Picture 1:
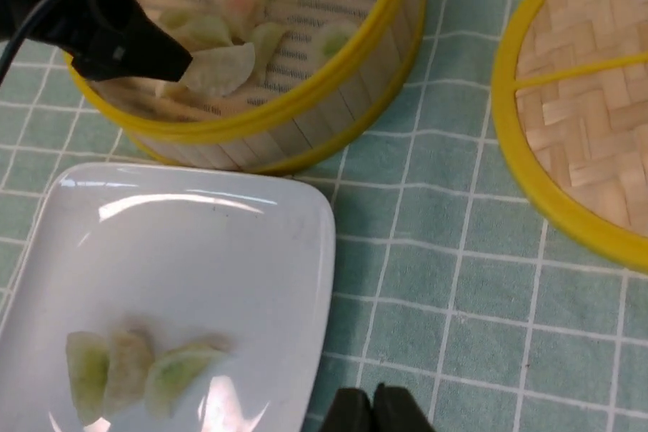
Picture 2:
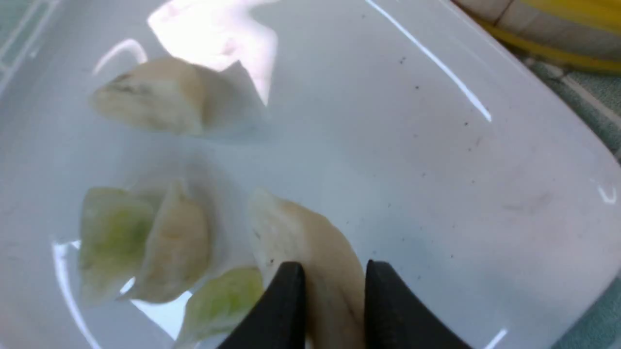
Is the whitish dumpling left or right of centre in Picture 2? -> Left
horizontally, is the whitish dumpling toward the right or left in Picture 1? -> Left
